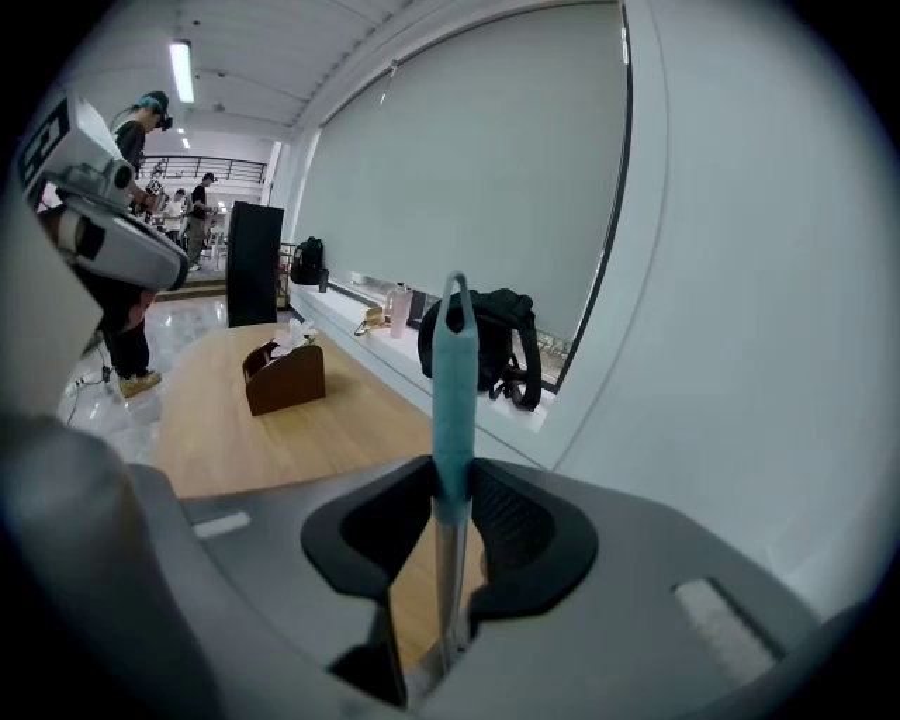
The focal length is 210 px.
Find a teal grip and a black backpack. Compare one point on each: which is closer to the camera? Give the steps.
Teal grip: at (454, 360), depth ~ 9.0 cm
Black backpack: at (501, 311), depth ~ 58.1 cm
Comparison: 9.0 < 58.1
Closer: teal grip
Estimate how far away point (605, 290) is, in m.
0.41
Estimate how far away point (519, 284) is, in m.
0.75
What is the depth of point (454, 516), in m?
0.10
